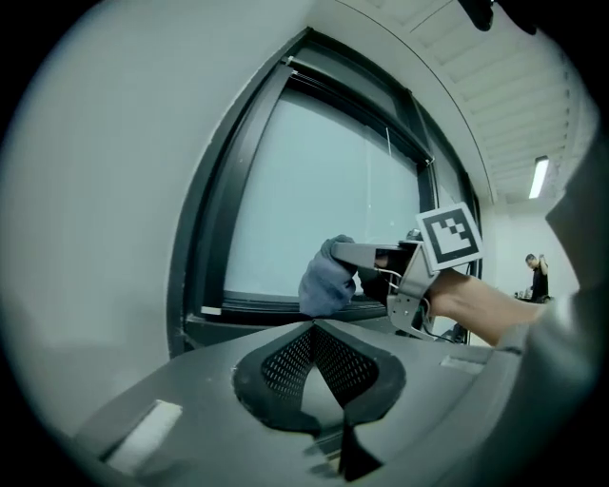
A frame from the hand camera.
Quick one: depth of point (227, 136)? In centimeters, please.
=> In camera coordinates, point (227, 136) has a depth of 23.0 centimeters.
Where in the image do you see the cloth, and how far from the camera (in centimeters)?
=> (325, 279), 20.8 centimeters
